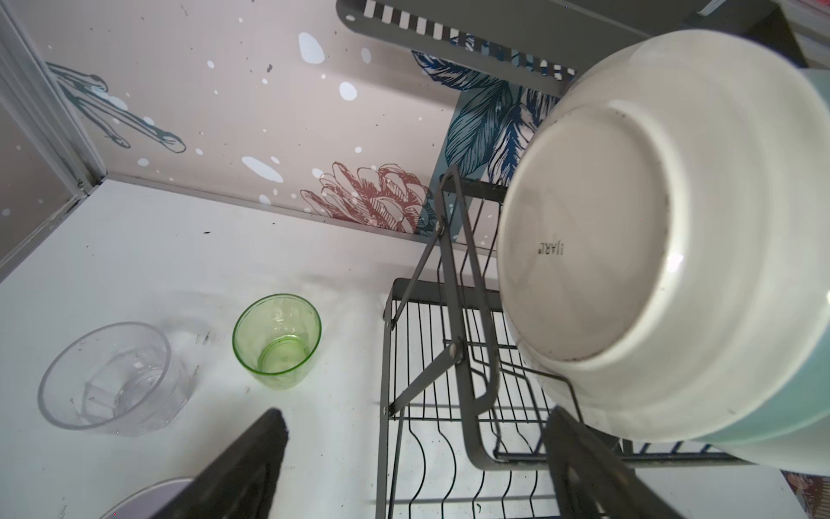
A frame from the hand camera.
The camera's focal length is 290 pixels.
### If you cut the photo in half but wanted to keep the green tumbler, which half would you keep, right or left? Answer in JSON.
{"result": "left"}

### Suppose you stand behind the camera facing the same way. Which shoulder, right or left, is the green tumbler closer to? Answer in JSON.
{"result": "left"}

